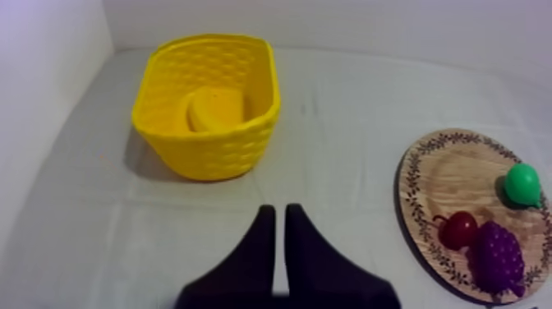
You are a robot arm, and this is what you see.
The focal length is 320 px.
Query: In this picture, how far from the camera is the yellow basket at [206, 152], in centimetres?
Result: 38.2 centimetres
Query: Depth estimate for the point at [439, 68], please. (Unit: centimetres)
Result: 68.4 centimetres
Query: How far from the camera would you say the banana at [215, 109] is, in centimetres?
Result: 53.8 centimetres
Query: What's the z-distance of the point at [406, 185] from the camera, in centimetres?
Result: 44.7 centimetres
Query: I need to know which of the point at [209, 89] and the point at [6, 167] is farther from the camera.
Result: the point at [209, 89]
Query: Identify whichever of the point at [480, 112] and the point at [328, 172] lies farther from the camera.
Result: the point at [480, 112]
